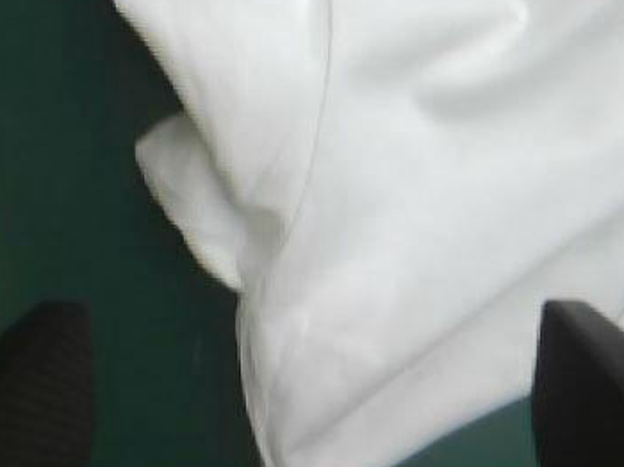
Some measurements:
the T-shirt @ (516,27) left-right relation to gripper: right
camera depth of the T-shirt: 31 cm
